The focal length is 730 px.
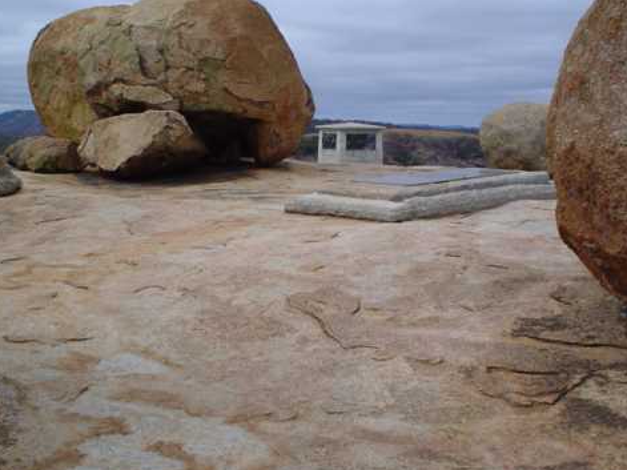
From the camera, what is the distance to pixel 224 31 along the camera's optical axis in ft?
26.2

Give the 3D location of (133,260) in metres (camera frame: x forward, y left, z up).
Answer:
(4.47, 1.11, -0.16)

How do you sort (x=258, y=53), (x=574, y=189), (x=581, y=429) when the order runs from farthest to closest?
(x=258, y=53)
(x=574, y=189)
(x=581, y=429)

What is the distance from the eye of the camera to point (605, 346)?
293 centimetres

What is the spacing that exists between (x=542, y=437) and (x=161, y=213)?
4.21 meters

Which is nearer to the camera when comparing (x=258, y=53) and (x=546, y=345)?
(x=546, y=345)

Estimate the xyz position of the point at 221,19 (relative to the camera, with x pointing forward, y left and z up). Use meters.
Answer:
(8.08, 1.02, 2.38)

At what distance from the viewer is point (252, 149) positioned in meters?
8.96

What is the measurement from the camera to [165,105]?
25.9 feet

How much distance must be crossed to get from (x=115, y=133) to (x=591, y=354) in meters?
6.01

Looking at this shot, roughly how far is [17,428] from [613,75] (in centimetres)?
224

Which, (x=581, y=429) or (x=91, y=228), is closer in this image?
(x=581, y=429)

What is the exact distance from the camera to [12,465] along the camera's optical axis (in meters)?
2.00

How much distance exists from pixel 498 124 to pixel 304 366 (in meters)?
8.99

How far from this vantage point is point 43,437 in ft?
7.17

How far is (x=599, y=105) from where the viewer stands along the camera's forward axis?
2540 mm

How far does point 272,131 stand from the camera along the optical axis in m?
8.60

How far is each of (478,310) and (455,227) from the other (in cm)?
165

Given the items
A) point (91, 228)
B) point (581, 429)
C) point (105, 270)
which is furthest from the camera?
point (91, 228)

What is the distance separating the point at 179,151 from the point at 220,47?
122 cm

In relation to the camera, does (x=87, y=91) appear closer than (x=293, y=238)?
No

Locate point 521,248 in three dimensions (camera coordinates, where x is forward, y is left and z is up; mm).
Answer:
(4192, -1162, -76)

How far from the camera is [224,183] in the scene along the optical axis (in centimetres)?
786
